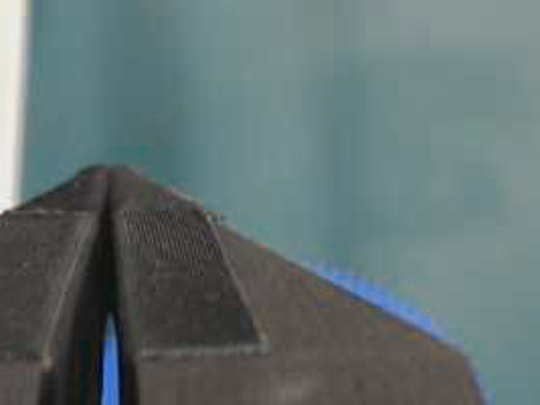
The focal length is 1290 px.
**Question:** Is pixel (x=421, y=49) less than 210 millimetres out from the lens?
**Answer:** no

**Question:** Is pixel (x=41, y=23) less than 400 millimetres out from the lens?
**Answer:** no

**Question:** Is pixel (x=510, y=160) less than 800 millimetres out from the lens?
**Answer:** yes

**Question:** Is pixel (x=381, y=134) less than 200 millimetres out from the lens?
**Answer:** no

